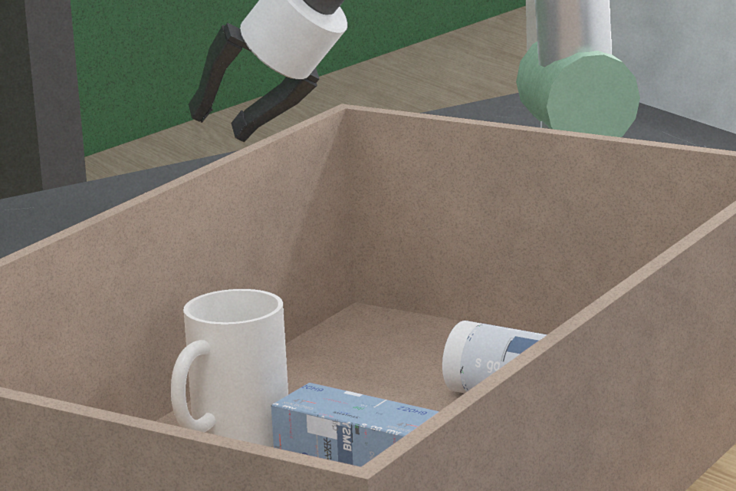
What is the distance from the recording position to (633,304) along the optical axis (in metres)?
1.330

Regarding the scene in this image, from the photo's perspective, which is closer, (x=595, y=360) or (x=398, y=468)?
(x=398, y=468)

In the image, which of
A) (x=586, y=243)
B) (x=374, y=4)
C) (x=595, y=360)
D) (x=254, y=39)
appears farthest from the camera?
(x=374, y=4)

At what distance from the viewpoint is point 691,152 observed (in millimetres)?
1595

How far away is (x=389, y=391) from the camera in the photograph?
161.9cm

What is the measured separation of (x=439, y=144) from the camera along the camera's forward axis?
1712mm

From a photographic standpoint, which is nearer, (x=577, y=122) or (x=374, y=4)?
(x=577, y=122)

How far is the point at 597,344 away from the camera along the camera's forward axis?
1.293 m

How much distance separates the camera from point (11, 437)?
3.972ft

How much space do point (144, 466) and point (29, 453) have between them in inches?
3.23

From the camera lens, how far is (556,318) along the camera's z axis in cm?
170.2

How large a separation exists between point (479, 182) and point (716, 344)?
0.310 metres

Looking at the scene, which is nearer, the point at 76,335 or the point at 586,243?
the point at 76,335

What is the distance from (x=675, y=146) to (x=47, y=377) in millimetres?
494

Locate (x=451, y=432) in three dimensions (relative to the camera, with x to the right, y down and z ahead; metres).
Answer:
(0.045, 0.099, 1.151)

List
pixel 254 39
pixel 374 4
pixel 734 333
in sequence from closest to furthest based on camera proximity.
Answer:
pixel 734 333
pixel 254 39
pixel 374 4

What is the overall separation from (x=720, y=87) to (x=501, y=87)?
12.075ft

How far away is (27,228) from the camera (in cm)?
204.6

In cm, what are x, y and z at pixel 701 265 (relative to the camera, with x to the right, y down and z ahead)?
(21.8, 1.3, 141.4)

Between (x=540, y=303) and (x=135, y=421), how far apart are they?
23.76 inches

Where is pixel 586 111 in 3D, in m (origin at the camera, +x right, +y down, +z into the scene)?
(0.195, -0.120, 1.941)

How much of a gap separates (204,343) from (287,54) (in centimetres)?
41.2

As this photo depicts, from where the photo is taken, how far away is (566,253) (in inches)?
66.10
